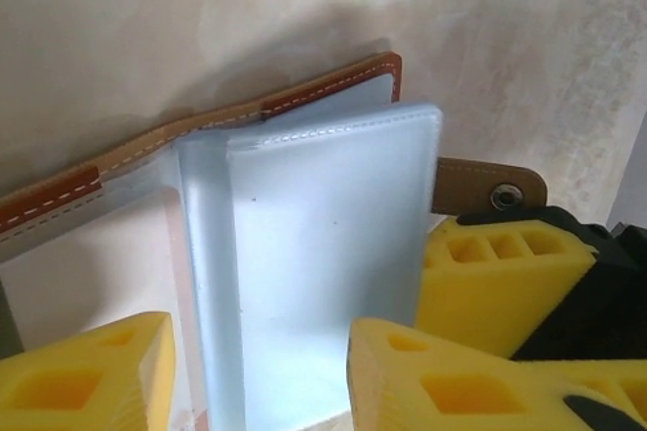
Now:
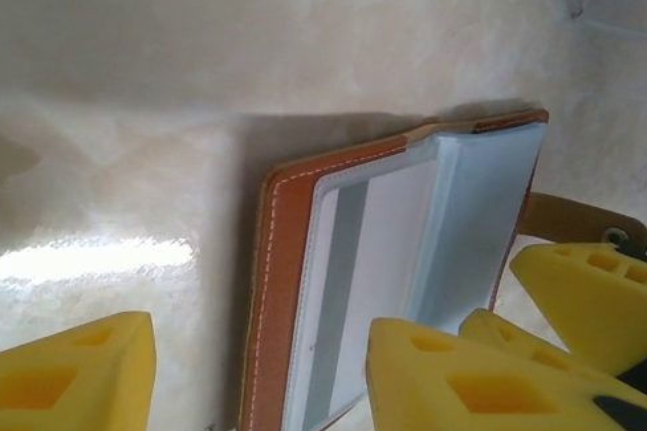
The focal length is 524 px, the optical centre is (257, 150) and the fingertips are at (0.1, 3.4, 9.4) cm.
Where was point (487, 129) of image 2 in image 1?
[285, 107]
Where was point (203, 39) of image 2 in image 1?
out of view
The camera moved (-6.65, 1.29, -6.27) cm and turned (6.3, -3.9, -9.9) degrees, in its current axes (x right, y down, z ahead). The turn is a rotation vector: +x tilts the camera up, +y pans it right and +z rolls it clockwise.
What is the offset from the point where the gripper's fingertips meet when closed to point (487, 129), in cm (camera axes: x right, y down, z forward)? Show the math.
Match in image 1: (285, 107)
Lens distortion: small
With the camera's turn undone = (285, 107) rotated by (-6.3, 3.9, 9.9) degrees = (323, 173)
Disparity in x = 323 − 487 = -164 px
Pixels from centre = 323 − 257 = 66 px
Depth = (focal length × move right − pixels from centre × move ahead) ÷ disparity = (524 × (-6.65) − 66 × (-6.27)) ÷ (-164) = (-3484.6 − (-413.82)) ÷ (-164) = -3070.78 ÷ (-164) = 18.7 cm
Right of the camera = (x − centre x) × depth ÷ focal length = (487 − 257) × 18.7 ÷ 524 = 8.2 cm
Down from the camera = (y − centre y) × depth ÷ focal length = (129 − 150) × 18.7 ÷ 524 = -0.7 cm
From the fingertips = (right, down, depth) − fingertips = (8.2, -0.7, 18.7) − (0.1, 3.4, 9.4) = (8.1, -4.1, 9.3) cm
Between the fingers? no
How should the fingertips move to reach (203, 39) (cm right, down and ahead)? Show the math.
Match in image 1: out of view, so can't triangulate
Estimated depth ≈ 11.3 cm
Right of the camera = (x − centre x) × depth ÷ focal length = (203 − 257) × 11.3 ÷ 524 = -1.2 cm
Down from the camera = (y − centre y) × depth ÷ focal length = (39 − 150) × 11.3 ÷ 524 = -2.4 cm
From the fingertips = (right, down, depth) − fingertips = (-1.2, -2.4, 11.3) − (0.1, 3.4, 9.4) = (-1.3, -5.8, 1.9) cm
Between the fingers? no
